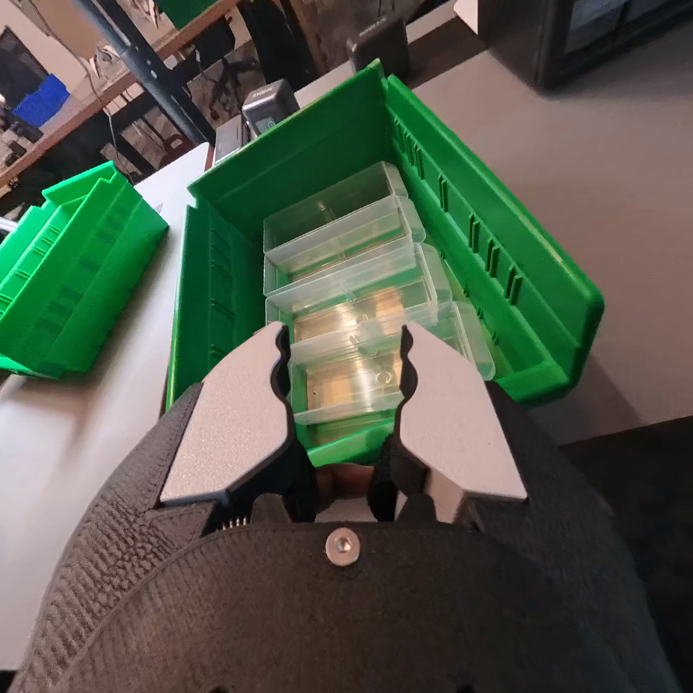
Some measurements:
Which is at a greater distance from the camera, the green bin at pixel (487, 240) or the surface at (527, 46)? surface at (527, 46)
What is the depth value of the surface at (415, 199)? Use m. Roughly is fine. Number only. 0.28
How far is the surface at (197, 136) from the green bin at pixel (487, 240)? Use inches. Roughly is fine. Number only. 28
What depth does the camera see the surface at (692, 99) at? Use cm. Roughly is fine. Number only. 24
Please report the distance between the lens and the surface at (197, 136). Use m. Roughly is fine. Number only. 0.62
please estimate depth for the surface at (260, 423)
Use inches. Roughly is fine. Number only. 3
